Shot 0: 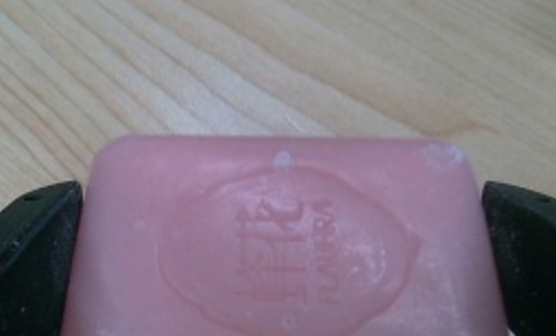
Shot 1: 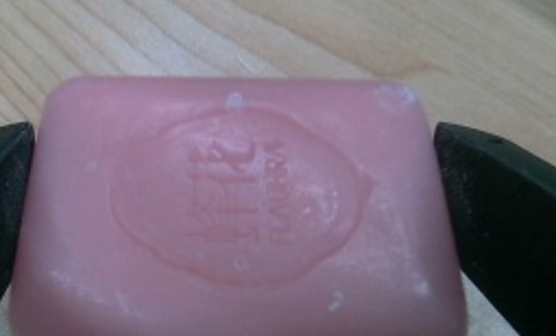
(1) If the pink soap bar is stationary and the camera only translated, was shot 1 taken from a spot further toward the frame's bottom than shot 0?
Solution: yes
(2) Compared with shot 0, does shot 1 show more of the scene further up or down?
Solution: down
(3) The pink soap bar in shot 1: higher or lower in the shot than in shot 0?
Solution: higher
